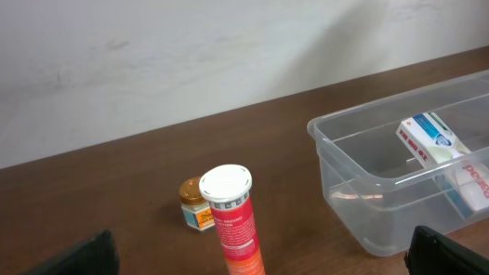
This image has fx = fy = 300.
How far ahead of the fingertips, in the direction they point, is the small gold-lidded jar?
A. 16.5 inches
B. 7.6 inches
-> B. 7.6 inches
How big is the gap between the gripper tips and the white cap?
A. 3.6 inches
B. 5.6 inches
C. 8.6 inches
D. 13.3 inches
-> A. 3.6 inches
quick check: the small gold-lidded jar left or right of the tool tip
A. left
B. right
-> A. left
